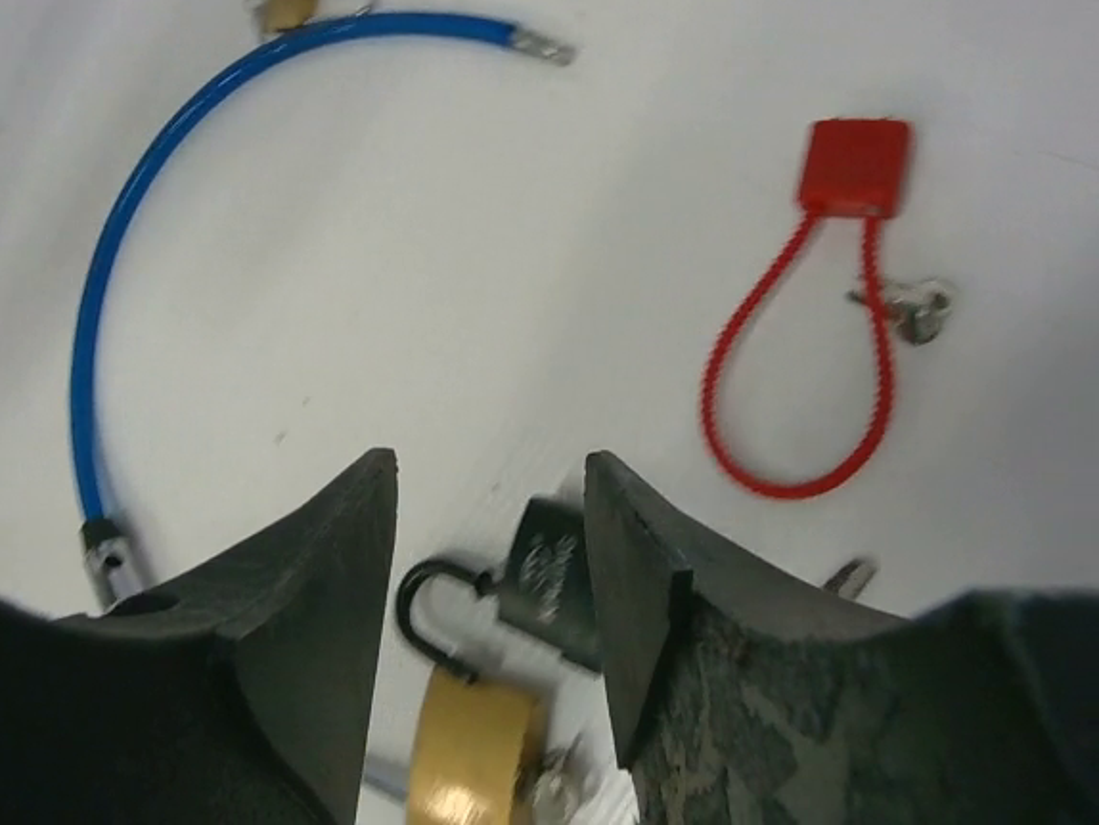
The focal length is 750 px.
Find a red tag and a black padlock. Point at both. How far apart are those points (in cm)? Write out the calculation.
Red tag: at (858, 156), depth ~ 26.0 cm
Black padlock: at (544, 590), depth ~ 27.9 cm
Offset in the image plane ~ 19.1 cm
Depth offset = 27.9 - 26.0 = 1.9 cm
Straight-line distance = sqrt(offset in the image plane**2 + depth offset**2) = sqrt(19.1**2 + 1.9**2) = 19.2 cm
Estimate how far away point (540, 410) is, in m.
0.32
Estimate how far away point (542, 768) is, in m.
0.29
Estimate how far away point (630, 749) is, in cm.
10.1
